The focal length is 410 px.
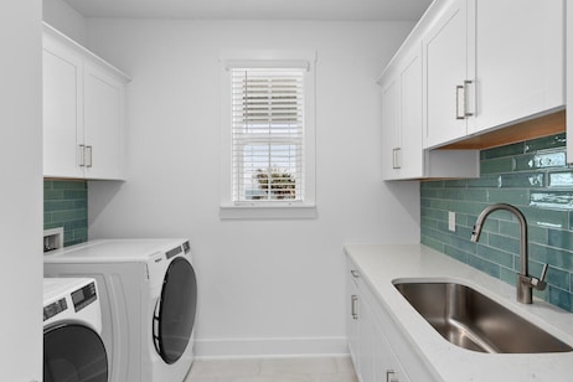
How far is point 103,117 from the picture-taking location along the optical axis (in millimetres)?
2709

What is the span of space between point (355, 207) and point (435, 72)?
54.5 inches

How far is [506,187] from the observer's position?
1.83m

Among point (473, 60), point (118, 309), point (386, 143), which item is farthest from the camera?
point (386, 143)

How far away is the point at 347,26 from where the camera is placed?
2994 mm

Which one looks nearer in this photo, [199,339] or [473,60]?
[473,60]

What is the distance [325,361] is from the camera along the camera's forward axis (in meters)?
2.93

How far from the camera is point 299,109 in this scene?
304cm

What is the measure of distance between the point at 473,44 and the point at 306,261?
1994 millimetres

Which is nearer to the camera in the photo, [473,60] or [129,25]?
[473,60]

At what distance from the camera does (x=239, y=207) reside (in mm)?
3013

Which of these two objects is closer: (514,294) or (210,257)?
(514,294)

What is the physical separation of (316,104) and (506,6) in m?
1.86

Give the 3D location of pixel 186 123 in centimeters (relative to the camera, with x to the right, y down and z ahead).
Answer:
(-72, -50, 303)

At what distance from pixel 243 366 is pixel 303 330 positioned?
492mm

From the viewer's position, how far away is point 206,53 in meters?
3.02

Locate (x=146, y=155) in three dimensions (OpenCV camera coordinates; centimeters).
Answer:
(-101, -26, 304)

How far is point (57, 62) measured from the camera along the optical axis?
7.23ft

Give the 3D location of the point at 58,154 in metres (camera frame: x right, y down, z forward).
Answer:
(-1.19, -0.19, 2.23)

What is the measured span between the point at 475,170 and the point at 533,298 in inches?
31.2

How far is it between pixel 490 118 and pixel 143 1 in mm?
2377

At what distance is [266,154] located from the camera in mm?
3051

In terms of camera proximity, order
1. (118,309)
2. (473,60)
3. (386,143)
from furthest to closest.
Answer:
(386,143) → (118,309) → (473,60)
